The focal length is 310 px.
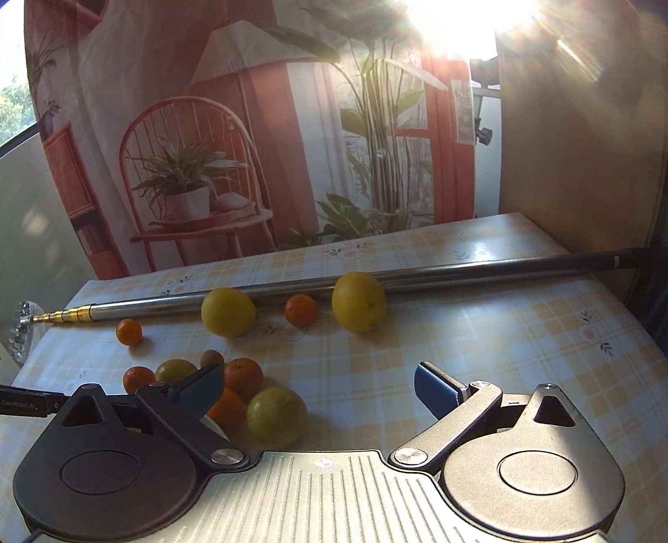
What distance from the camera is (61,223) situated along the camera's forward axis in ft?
2.996

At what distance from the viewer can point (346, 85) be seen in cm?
54.3

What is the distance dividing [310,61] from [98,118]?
1.935ft

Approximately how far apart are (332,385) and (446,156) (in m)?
0.573

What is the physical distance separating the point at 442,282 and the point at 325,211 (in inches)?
18.11

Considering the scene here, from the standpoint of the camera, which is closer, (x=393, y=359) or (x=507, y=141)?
(x=393, y=359)

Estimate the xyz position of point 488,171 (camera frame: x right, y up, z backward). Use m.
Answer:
(0.417, 0.298, -0.652)

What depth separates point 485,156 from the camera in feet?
2.275

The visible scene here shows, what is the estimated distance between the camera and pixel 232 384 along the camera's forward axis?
25.8 centimetres

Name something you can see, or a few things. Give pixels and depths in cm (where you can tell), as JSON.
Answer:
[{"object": "green fruit", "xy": [277, 416], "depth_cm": 21.2}, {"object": "wooden panel", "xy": [585, 146]}, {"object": "table", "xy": [522, 334], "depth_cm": 26.4}]

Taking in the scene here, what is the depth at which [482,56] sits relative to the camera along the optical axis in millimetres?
548

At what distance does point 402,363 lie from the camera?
27.3 cm

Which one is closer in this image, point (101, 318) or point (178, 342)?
point (178, 342)

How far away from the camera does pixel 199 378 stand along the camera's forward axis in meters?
0.104

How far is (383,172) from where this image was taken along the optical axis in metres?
0.651

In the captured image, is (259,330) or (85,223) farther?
(85,223)

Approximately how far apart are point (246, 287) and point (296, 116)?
0.441 m

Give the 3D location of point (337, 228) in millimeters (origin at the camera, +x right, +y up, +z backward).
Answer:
(43, 156, -756)
